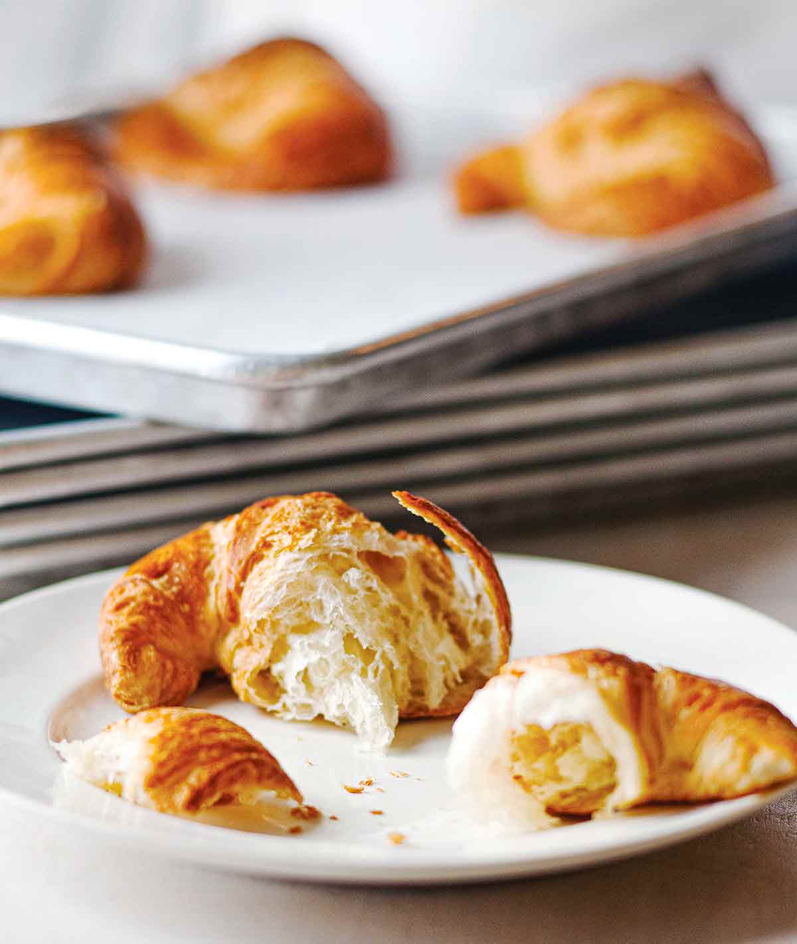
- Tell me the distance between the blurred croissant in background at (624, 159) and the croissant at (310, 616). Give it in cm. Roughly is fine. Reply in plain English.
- Looks like 35 centimeters.
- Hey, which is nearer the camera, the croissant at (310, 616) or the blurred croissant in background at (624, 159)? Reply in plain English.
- The croissant, I think.
